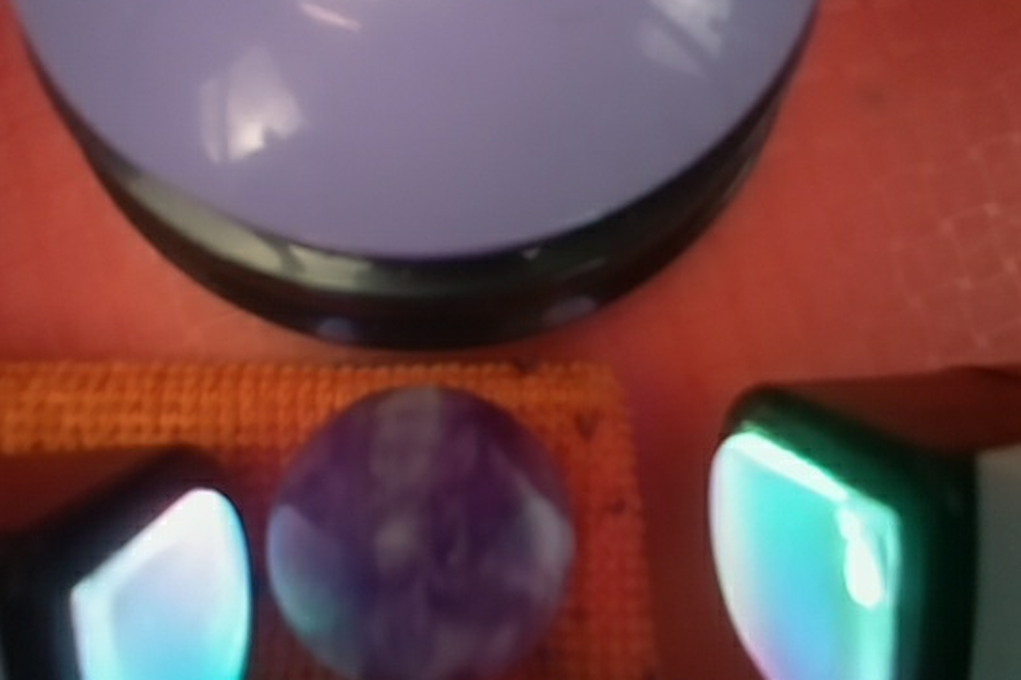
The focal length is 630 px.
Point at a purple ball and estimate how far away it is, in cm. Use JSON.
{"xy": [418, 539], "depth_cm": 4.4}
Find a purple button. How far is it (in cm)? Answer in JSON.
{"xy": [414, 20], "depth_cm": 4.4}
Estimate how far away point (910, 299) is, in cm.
8.1
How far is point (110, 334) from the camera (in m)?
0.075
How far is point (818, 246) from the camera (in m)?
0.081
